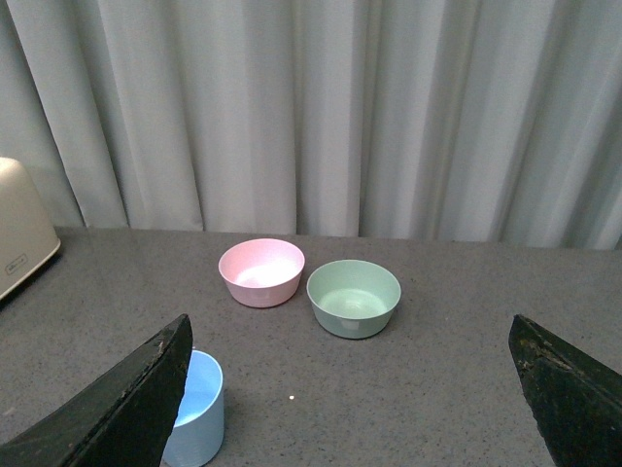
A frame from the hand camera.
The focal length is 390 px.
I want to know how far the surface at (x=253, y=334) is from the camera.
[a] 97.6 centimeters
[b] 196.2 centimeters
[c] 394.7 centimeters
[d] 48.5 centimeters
[d] 48.5 centimeters

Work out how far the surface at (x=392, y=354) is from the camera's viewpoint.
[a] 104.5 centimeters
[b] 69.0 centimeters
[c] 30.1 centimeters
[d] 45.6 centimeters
[d] 45.6 centimeters

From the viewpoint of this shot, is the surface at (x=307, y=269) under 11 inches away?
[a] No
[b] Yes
[a] No

